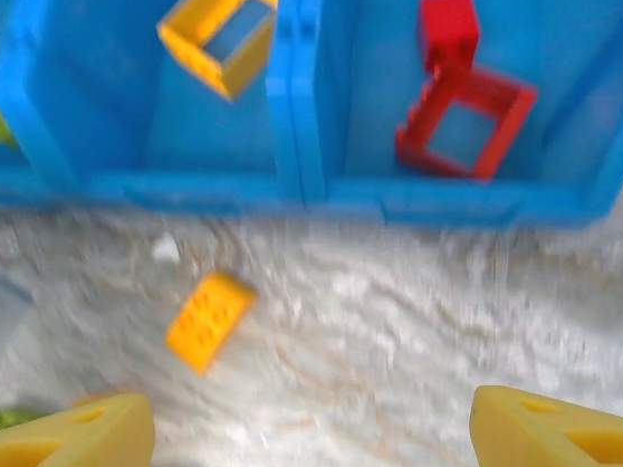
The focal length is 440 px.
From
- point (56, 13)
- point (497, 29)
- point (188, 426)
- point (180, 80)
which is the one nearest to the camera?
point (56, 13)

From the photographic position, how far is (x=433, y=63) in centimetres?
29.4

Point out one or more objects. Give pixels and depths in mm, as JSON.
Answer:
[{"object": "red block", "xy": [449, 24], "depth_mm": 278}]

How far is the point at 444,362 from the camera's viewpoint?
0.26 metres

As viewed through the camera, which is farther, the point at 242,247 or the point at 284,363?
the point at 242,247

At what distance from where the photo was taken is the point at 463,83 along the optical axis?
281mm

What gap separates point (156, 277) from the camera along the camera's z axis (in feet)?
1.00

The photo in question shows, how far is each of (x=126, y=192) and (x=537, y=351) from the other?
262 millimetres

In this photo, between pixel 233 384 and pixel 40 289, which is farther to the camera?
pixel 40 289

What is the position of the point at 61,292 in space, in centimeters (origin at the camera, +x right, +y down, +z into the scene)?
(-18.3, 4.3, 31.4)

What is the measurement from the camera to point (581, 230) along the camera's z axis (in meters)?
0.26

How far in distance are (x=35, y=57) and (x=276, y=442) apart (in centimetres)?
25.6

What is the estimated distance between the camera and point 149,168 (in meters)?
0.32

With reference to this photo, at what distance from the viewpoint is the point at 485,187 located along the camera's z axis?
223mm

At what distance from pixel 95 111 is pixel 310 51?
153mm

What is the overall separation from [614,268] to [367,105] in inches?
7.27

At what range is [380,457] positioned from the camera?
0.25 m

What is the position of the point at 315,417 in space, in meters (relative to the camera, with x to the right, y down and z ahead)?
(0.002, 0.112, 0.262)
